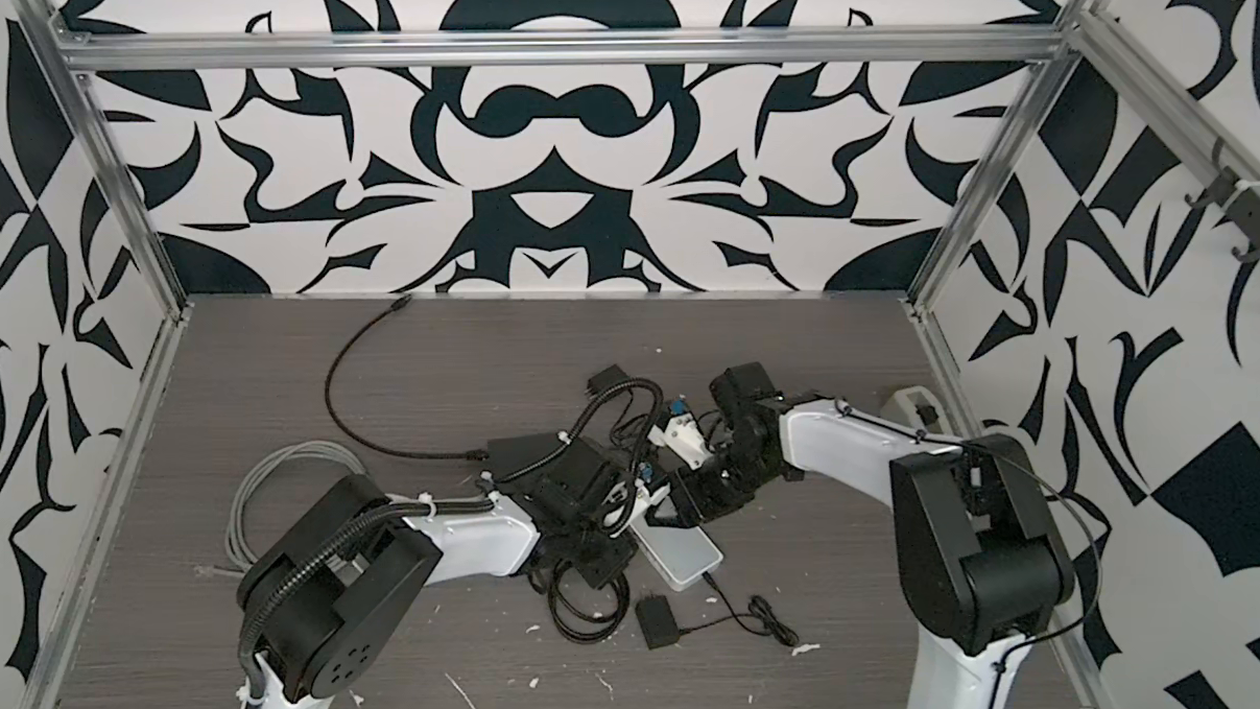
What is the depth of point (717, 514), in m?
0.893
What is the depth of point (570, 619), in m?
0.893
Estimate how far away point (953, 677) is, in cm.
57.2
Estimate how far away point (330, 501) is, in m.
0.559
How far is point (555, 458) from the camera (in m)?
0.794
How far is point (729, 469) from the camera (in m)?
0.862
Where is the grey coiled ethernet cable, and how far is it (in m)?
(255, 474), 1.016 m
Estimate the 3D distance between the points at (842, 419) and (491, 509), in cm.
31.6
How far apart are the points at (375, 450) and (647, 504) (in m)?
0.378
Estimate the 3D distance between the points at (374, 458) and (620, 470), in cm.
38.4
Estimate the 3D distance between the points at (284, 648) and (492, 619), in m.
0.425
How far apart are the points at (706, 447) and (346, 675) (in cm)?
52.7
